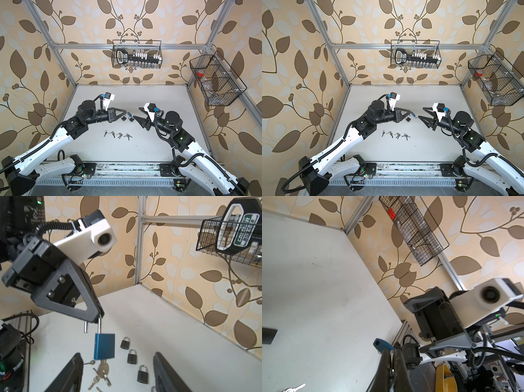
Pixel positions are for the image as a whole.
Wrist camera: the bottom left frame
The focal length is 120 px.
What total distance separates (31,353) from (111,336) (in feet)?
1.661

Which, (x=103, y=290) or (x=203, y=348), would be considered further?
(x=103, y=290)

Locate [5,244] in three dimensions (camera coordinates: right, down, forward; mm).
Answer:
(-204, -76, 179)

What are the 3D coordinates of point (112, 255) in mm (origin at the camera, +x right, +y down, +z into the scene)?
(-125, -242, 805)

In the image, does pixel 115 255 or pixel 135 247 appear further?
pixel 135 247

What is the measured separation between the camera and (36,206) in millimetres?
161

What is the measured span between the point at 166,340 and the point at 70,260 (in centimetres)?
50.3

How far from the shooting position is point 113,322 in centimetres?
60.7

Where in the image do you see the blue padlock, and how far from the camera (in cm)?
[104, 346], 13.0 cm

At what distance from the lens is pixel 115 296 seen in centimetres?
80.0

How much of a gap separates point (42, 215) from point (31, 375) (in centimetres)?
46.5

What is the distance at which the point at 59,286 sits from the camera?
5.74 inches

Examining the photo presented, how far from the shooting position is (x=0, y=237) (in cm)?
16.3

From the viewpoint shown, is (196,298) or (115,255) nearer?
(196,298)

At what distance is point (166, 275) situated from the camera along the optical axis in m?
0.778

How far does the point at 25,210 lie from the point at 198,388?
22.24 inches

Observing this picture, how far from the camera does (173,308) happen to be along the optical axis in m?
0.726

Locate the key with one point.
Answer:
[103,367]

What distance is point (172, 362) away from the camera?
0.467 metres
